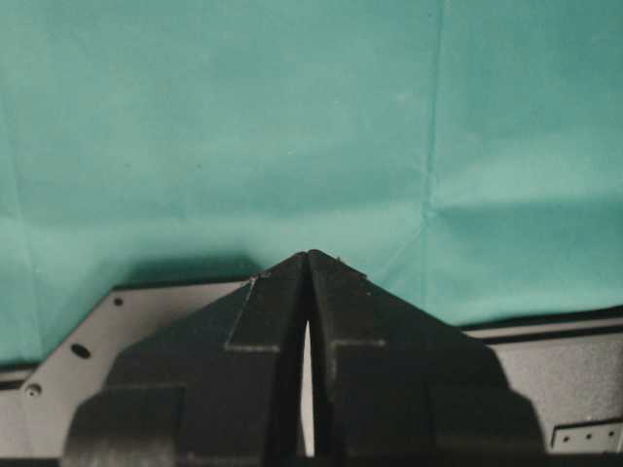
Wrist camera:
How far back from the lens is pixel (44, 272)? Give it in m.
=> 0.347m, roughly.
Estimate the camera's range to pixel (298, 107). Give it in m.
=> The depth is 0.331m.
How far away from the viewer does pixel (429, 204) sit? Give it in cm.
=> Looks like 36.2cm.
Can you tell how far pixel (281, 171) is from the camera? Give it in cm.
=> Its depth is about 34.3cm.
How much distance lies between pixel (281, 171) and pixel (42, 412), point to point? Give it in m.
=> About 0.190m.
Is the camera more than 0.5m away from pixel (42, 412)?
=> no
